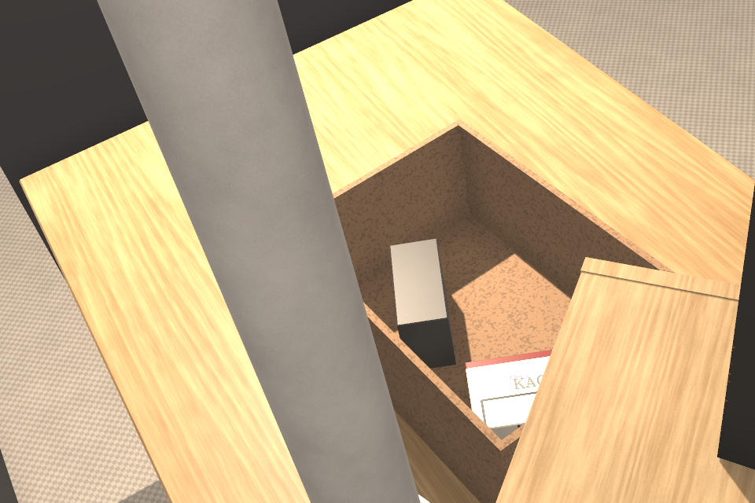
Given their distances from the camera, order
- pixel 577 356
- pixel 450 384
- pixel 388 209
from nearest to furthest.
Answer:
pixel 577 356, pixel 450 384, pixel 388 209

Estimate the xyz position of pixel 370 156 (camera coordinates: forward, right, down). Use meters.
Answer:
(1.105, -0.007, -0.104)

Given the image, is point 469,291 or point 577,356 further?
point 469,291

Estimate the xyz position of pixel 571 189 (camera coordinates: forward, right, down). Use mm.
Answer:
(1019, 195, -63)

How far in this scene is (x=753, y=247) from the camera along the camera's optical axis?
1.010 ft

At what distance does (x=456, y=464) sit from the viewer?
0.792 m

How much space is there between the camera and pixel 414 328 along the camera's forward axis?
84.6 cm

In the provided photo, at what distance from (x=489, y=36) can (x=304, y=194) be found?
0.881m

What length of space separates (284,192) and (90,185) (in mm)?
821

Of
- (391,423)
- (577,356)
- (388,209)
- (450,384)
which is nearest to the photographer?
(577,356)

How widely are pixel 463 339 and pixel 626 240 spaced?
7.20 inches

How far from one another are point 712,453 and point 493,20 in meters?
0.926

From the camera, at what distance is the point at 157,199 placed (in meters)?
1.114

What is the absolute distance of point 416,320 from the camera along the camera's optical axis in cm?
84.3

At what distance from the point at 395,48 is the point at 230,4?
92.8cm

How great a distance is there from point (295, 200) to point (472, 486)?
456 mm

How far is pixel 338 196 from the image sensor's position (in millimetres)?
889

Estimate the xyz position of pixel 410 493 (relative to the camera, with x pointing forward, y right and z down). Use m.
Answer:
(0.558, 0.018, 0.134)

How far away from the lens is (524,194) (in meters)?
0.891

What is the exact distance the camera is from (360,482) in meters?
0.517

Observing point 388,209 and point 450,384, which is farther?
point 388,209

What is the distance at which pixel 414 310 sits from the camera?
2.794 feet
